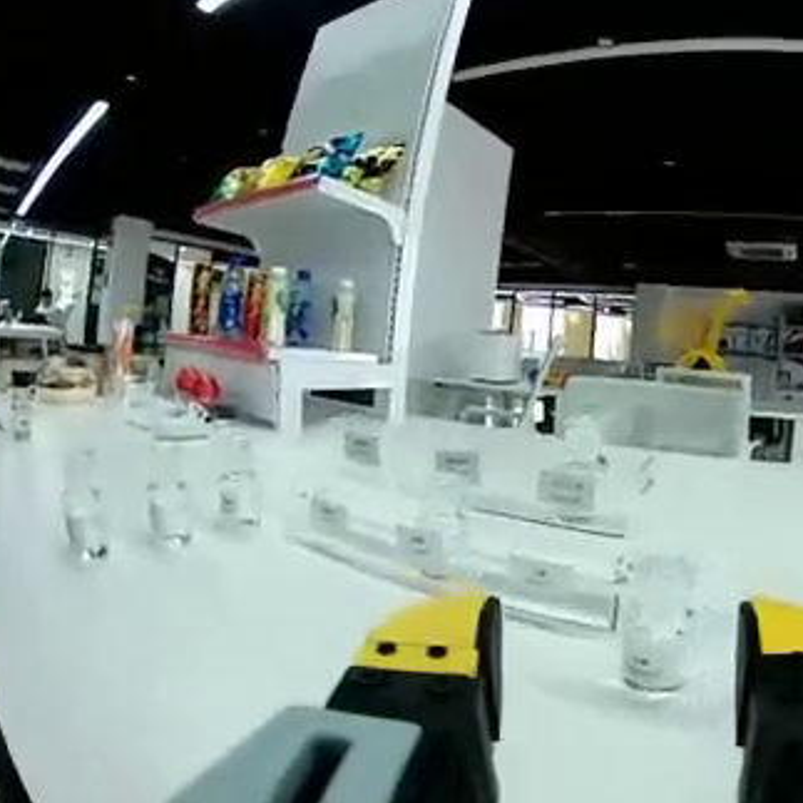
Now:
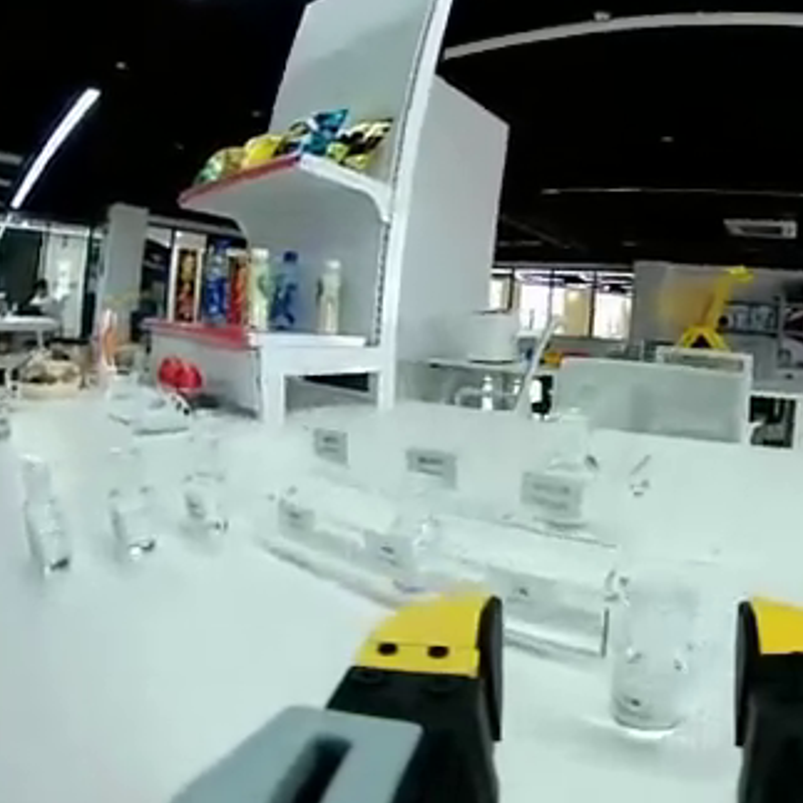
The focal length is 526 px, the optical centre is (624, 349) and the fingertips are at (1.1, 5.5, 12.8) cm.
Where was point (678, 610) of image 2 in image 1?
[680, 577]
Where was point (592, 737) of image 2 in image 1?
[604, 696]
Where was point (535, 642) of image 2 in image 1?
[550, 620]
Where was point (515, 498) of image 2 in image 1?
[533, 495]
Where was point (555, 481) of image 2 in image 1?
[570, 478]
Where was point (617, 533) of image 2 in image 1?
[626, 524]
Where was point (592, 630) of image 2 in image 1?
[603, 609]
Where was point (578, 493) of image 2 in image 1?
[590, 489]
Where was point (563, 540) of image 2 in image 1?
[576, 532]
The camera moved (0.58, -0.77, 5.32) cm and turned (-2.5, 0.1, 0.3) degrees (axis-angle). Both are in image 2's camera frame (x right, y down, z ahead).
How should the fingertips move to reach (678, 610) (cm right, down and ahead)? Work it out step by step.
In image 1: (680, 577)
Lens distortion: too large to triangulate
Depth by eye ≈ 23.5 cm
Right of the camera ≈ 2.7 cm
Down from the camera ≈ 12.9 cm
From the fingertips = (right, down, depth) − fingertips = (2.7, 12.9, 23.5) − (1.1, 5.5, 12.8) = (1.6, 7.4, 10.7) cm
Between the fingers? no
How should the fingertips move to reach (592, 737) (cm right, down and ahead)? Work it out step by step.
In image 1: (604, 696)
Lens distortion: too large to triangulate
Depth by eye ≈ 22.8 cm
Right of the camera ≈ -1.7 cm
Down from the camera ≈ 21.0 cm
From the fingertips = (right, down, depth) − fingertips = (-1.7, 21.0, 22.8) − (1.1, 5.5, 12.8) = (-2.8, 15.5, 10.0) cm
Between the fingers? no
